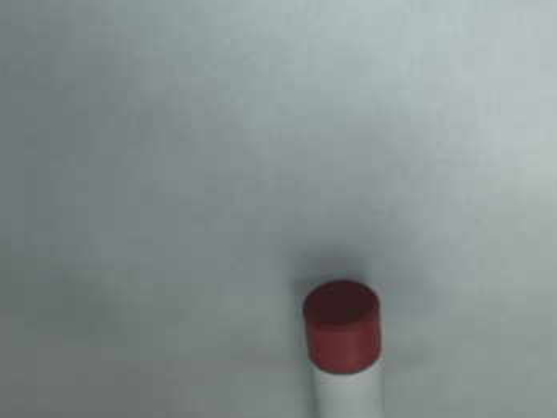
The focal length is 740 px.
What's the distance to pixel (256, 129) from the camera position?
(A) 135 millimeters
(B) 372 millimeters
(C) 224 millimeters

A

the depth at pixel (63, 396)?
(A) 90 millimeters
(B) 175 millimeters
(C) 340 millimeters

B

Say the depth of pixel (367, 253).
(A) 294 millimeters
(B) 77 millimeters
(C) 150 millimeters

C

